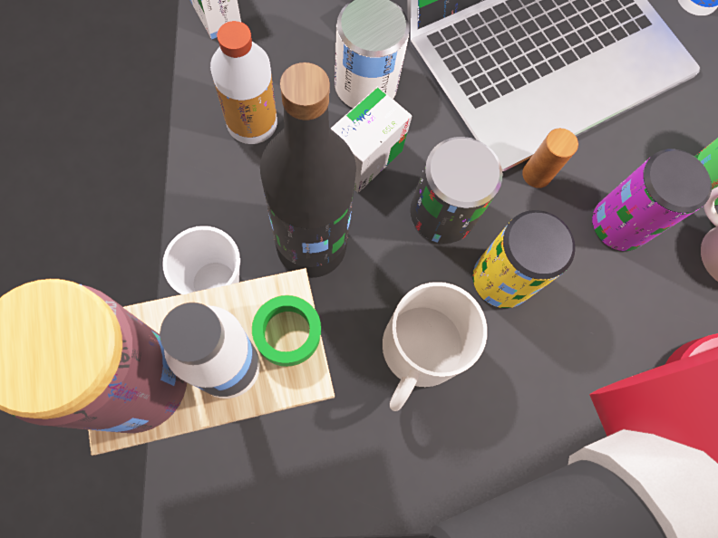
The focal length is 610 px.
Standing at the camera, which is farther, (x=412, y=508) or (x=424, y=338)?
(x=424, y=338)

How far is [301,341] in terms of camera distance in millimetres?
433

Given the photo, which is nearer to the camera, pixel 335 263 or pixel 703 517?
pixel 703 517

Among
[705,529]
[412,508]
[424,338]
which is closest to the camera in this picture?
[705,529]

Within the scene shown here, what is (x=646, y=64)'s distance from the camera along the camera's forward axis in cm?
73.9

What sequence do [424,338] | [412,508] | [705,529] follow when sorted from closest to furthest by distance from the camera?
1. [705,529]
2. [412,508]
3. [424,338]

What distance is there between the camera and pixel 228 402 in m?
0.418

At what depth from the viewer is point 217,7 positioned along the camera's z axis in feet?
2.241

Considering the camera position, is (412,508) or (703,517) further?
(412,508)

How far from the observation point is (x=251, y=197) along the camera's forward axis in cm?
67.1

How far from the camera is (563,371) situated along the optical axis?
636 millimetres

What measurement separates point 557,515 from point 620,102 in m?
0.612

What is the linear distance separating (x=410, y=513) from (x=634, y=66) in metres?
0.579

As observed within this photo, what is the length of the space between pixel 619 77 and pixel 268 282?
53.3 centimetres

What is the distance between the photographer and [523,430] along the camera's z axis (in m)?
0.616

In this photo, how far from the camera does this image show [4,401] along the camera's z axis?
0.866 ft

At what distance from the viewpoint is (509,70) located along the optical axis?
723mm

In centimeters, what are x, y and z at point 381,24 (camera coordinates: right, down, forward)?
(2.2, -24.7, 61.5)

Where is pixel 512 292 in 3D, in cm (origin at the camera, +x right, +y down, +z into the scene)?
(14.9, 2.2, 58.9)

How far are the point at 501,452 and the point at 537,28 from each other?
0.501m

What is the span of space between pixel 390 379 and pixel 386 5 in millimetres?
382

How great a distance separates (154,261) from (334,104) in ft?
2.300

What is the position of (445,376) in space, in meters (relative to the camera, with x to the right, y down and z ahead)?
(0.076, 0.095, 0.537)
